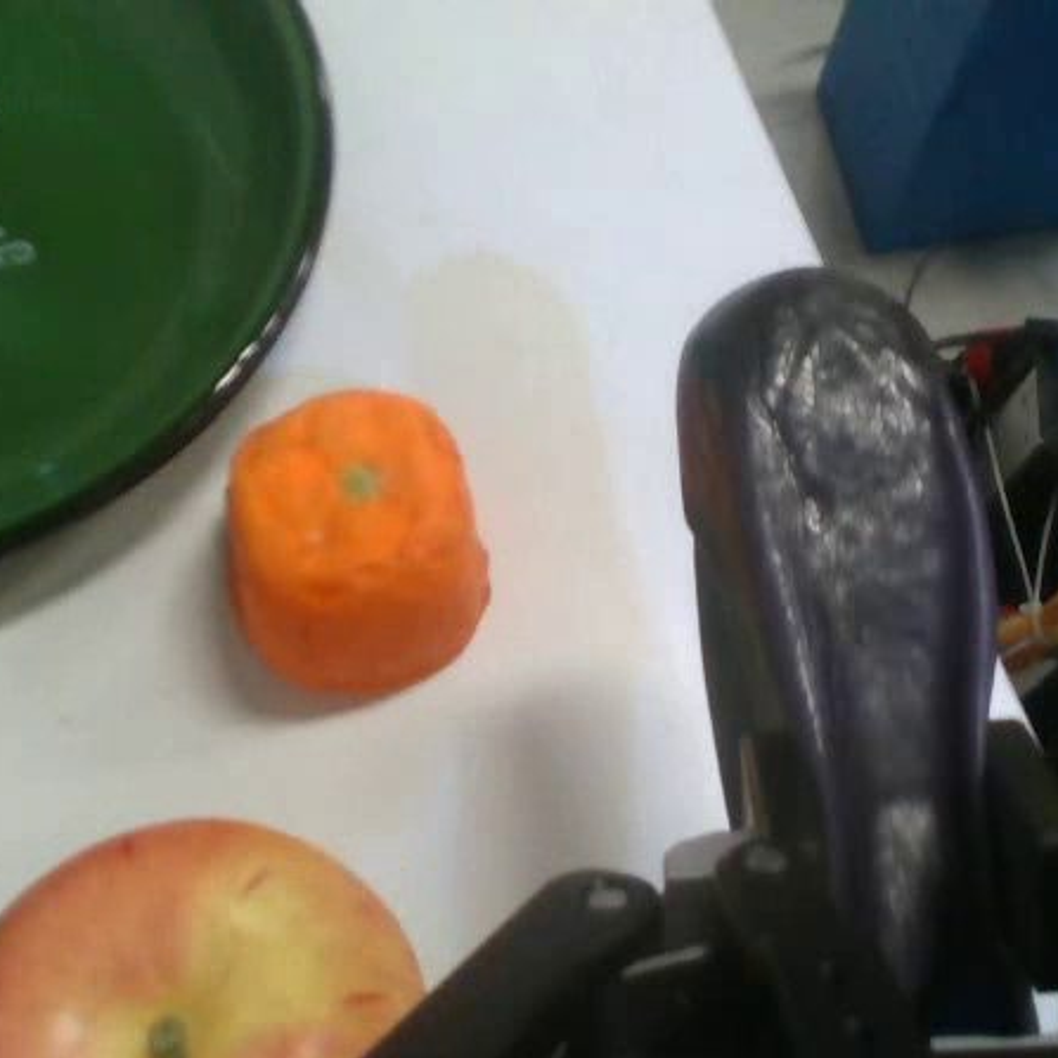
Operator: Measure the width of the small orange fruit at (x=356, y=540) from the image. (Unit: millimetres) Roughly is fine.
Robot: about 52mm
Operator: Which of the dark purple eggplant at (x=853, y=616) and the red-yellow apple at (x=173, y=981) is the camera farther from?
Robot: the red-yellow apple
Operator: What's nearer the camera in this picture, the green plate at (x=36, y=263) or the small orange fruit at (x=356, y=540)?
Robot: the small orange fruit
